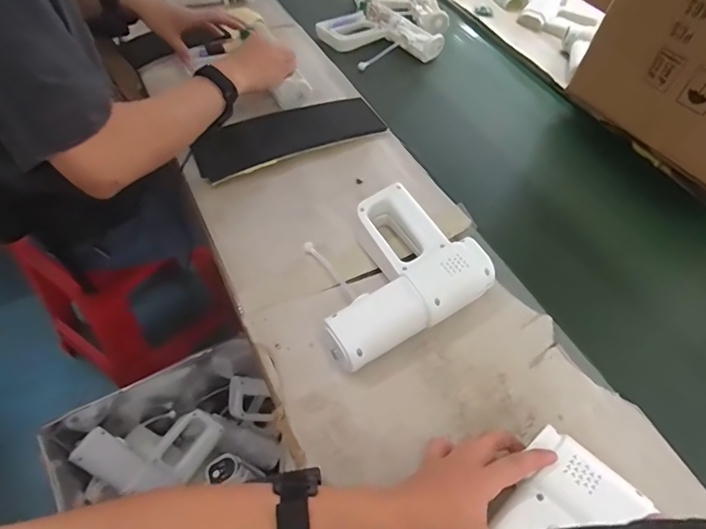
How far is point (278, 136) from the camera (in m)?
0.735
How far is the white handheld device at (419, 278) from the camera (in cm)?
54.8
